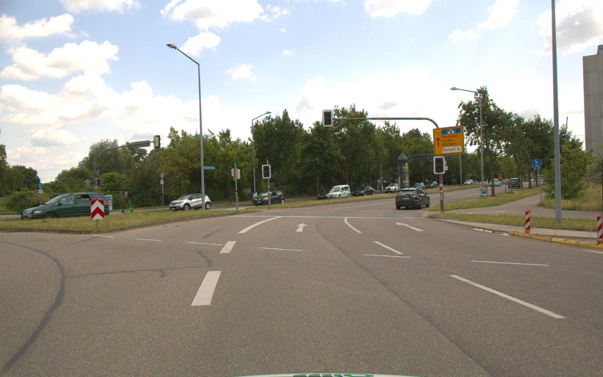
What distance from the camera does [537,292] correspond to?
23.4 ft

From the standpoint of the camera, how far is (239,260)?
10851 millimetres

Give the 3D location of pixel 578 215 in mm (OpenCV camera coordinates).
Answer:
(10962, 1177, 20469)

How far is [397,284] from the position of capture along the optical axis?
7.95 metres

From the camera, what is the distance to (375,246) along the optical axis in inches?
514

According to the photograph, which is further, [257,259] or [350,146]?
[350,146]

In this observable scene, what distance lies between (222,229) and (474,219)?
33.7ft

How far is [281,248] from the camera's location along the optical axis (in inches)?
517

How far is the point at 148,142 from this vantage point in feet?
135

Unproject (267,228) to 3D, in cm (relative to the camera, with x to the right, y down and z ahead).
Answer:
(-154, 162, 1986)

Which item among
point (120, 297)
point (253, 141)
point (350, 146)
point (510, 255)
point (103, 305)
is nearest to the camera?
point (103, 305)

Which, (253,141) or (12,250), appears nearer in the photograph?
(12,250)

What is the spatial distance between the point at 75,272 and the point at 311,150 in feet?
207

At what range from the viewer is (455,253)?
37.2ft

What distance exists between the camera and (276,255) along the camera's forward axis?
1183 cm

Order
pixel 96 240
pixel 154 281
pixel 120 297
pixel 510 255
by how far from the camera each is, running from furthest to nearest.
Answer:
pixel 96 240 → pixel 510 255 → pixel 154 281 → pixel 120 297

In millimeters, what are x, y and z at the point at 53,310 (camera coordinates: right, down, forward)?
(-3310, 1556, 6641)

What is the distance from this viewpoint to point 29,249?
1429cm

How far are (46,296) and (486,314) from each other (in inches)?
242

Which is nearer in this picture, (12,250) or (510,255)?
(510,255)

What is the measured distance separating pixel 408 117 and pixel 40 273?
23.9 m

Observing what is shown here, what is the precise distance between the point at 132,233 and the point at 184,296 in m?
13.2

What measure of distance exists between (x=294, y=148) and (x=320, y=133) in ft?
34.9
